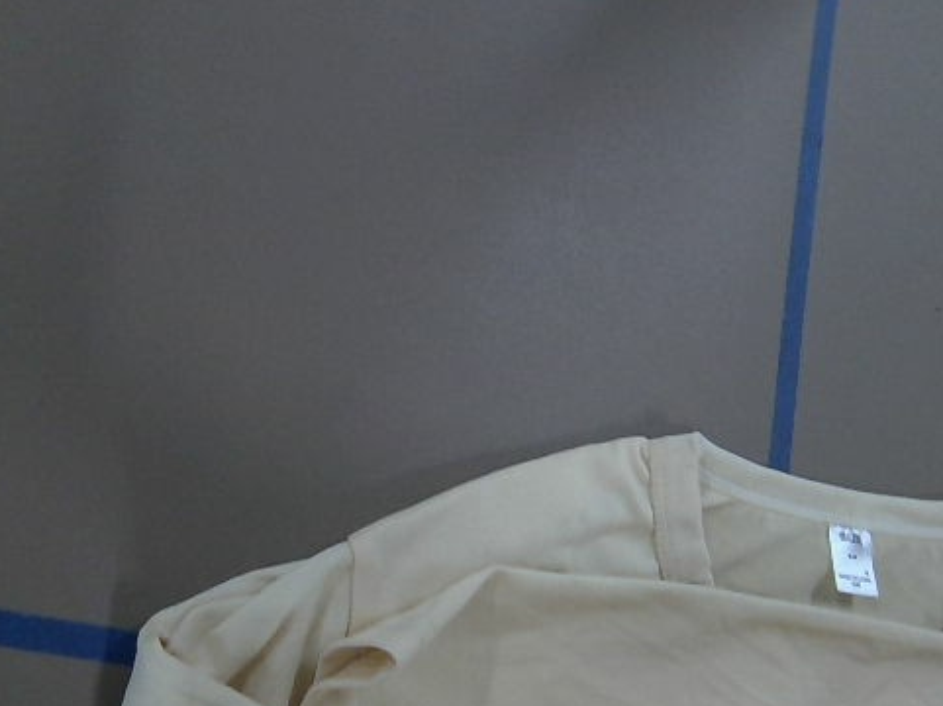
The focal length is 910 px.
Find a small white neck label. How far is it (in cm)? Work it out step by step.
Pixel: (851, 544)
Edge pixels: (848, 526), (857, 596)
Size in the image = sqrt((857 - 848)^2 + (596 - 526)^2) = 71 px
Actual size: about 2.7 cm
Distance from the camera = focal length * actual size / size in the image = 910 * 2.7 / 71 = 34.6 cm
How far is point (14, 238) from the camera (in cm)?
27.3
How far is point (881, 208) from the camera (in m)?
0.38
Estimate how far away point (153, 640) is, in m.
0.26
